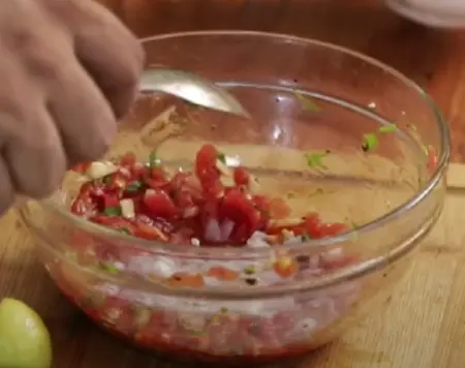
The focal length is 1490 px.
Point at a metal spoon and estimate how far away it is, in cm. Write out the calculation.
Position in the image: (191, 90)
Opposite edges: (143, 73), (249, 114)
Span in pixels = √((249 − 143)² + (114 − 73)²) = 114 px
Actual span ≈ 5.7 cm
Distance = focal length × actual span / span in pixels = 1490 × 5.7 / 114 = 74.5 cm
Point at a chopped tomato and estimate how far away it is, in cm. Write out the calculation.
Position in the image: (240, 215)
Opposite edges: (230, 190), (248, 238)
Span in pixels = √((248 − 230)² + (238 − 190)²) = 51 px
Actual span ≈ 2.4 cm
Distance = focal length × actual span / span in pixels = 1490 × 2.4 / 51 = 70.1 cm
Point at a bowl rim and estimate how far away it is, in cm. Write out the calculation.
Position in the image: (308, 244)
Opposite edges: (44, 207), (447, 139)
Span in pixels = √((447 − 44)² + (207 − 139)²) = 409 px
Actual span ≈ 17.8 cm
Distance = focal length × actual span / span in pixels = 1490 × 17.8 / 409 = 64.8 cm
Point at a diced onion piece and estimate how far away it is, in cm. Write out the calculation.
Position in the image: (100, 170)
Opposite edges: (86, 172), (117, 167)
Span in pixels = √((117 − 86)² + (172 − 167)²) = 31 px
Actual span ≈ 1.6 cm
Distance = focal length × actual span / span in pixels = 1490 × 1.6 / 31 = 76.9 cm
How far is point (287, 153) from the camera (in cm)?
80.3
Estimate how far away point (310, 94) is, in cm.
80.4
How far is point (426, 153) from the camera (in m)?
0.734
